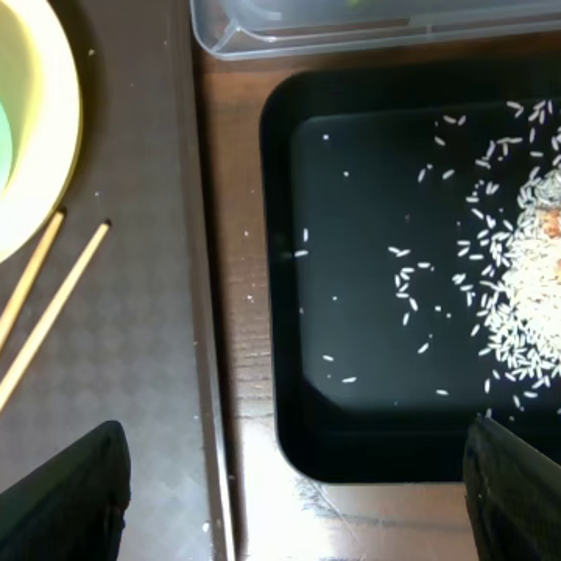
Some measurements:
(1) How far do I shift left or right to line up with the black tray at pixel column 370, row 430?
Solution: right 0.043 metres
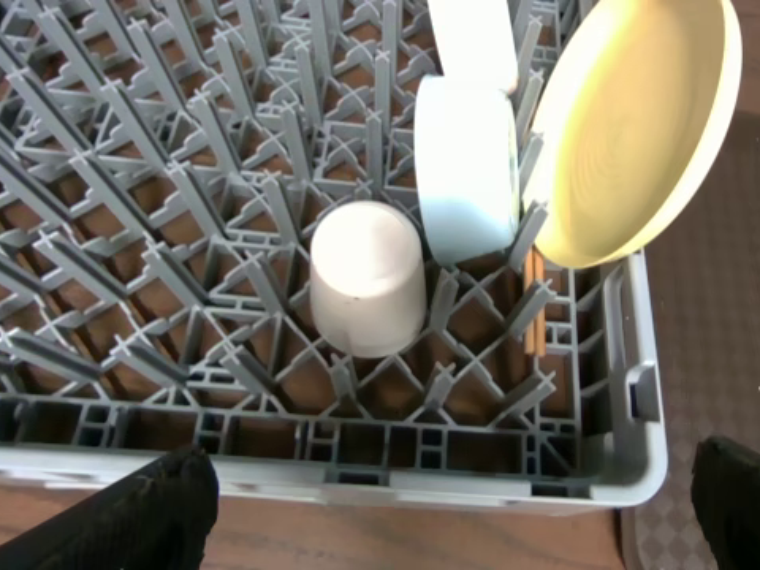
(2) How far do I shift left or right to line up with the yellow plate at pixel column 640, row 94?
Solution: right 0.118 metres
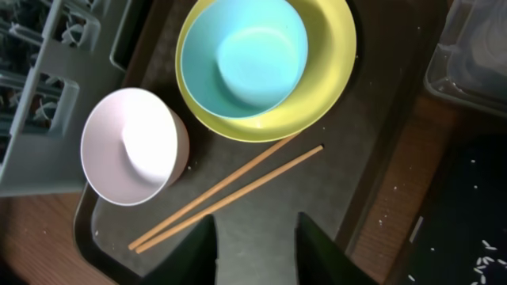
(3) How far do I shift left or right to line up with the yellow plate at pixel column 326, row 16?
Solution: right 0.072 metres
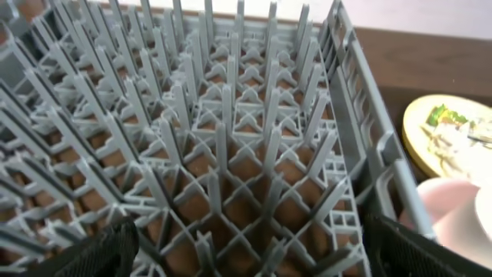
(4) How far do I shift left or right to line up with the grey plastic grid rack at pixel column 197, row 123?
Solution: left 0.068 metres
